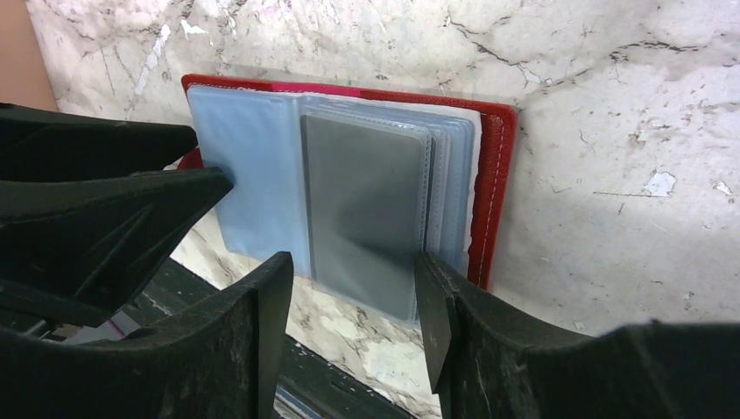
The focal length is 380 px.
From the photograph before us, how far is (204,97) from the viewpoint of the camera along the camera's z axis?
0.18 m

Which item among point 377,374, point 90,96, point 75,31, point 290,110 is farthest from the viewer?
point 90,96

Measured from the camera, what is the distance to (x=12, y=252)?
0.14m

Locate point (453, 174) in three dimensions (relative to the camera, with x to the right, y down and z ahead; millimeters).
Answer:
(29, -12, 130)

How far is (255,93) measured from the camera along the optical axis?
16.4 cm

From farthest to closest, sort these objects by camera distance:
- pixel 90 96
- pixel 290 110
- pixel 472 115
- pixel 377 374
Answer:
pixel 90 96, pixel 377 374, pixel 290 110, pixel 472 115

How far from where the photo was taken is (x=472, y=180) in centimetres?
13.2

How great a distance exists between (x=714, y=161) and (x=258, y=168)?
16.4cm

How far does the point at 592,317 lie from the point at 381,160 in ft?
0.31

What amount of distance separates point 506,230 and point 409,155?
0.150ft

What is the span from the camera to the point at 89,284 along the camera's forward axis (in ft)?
0.52

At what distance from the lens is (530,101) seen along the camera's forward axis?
11.9cm

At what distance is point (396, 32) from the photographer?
0.13m

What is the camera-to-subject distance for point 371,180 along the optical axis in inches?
5.77

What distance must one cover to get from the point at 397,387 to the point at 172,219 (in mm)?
147

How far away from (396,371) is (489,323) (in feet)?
0.47

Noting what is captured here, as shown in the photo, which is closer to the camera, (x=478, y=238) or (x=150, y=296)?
(x=478, y=238)

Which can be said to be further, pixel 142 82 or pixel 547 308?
pixel 142 82

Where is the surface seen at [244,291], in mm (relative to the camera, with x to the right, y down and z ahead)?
(-33, 22, 100)

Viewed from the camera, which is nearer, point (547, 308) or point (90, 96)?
point (547, 308)

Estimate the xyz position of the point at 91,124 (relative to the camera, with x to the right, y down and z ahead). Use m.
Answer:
(-0.127, -0.039, 0.172)

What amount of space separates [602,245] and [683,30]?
0.210 ft

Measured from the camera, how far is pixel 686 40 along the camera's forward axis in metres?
0.10
